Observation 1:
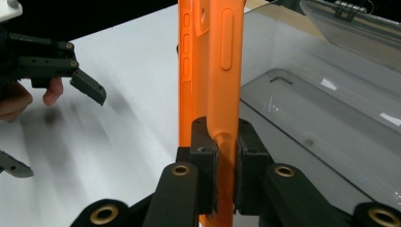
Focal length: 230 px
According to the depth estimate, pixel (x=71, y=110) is 30cm from the camera.
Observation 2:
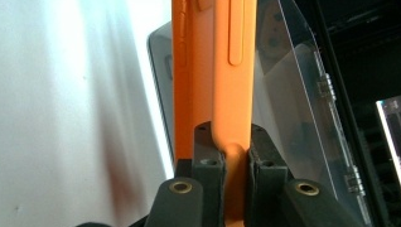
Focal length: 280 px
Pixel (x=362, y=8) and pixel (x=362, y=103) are 43cm apart.
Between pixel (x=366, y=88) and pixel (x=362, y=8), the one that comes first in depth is pixel (x=362, y=8).
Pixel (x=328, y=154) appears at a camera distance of 30cm.
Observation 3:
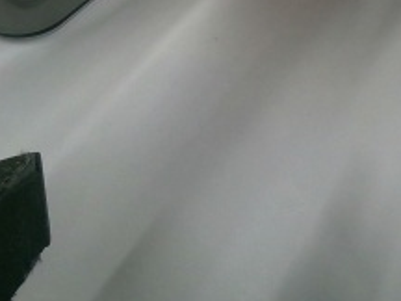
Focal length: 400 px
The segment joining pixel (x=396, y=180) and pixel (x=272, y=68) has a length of 6cm.
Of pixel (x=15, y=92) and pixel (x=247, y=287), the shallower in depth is pixel (x=247, y=287).
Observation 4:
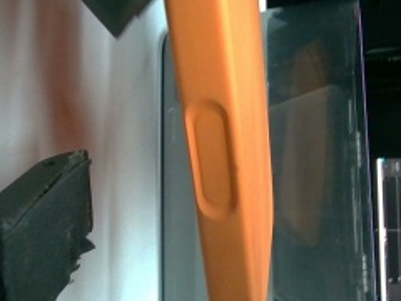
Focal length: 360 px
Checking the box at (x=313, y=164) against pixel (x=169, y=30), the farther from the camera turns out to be the box at (x=313, y=164).
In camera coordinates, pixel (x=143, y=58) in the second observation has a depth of 20cm.
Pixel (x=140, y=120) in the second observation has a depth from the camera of 18cm.
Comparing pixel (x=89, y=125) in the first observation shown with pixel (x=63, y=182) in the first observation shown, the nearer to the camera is pixel (x=63, y=182) in the first observation shown.
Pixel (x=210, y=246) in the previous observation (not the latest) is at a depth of 13cm.
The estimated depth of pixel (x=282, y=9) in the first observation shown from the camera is 27cm.
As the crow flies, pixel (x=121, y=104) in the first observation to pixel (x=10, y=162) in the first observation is 14cm.
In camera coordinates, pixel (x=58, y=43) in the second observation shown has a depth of 14cm.
